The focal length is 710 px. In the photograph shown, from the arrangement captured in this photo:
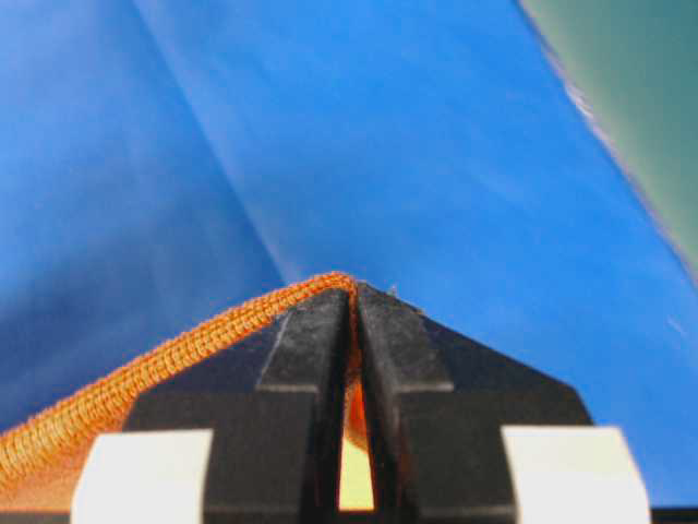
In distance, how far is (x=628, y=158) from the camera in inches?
13.14

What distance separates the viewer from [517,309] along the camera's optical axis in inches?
12.14

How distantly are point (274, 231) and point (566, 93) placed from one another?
157 millimetres

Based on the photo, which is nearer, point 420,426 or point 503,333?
point 420,426

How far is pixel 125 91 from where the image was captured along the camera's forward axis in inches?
12.39

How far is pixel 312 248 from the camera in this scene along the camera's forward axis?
0.305 meters

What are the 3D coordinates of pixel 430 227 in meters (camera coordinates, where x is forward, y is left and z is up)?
(0.314, -0.038, 0.020)

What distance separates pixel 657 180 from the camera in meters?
0.332

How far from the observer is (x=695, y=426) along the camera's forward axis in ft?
0.994

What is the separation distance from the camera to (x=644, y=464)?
29.6cm

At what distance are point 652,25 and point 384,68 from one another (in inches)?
5.54

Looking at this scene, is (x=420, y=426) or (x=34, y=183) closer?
(x=420, y=426)

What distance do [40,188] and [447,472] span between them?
0.902ft

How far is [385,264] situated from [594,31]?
0.536 feet

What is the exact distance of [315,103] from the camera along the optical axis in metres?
0.324

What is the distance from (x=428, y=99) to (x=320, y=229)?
8.2cm

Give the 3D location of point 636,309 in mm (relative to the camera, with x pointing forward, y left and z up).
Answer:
(314, -129, -17)

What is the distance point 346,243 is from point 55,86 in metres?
0.146

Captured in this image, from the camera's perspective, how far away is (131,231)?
0.298 metres

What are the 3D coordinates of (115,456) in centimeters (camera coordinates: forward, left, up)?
(6.9, 2.2, -1.8)
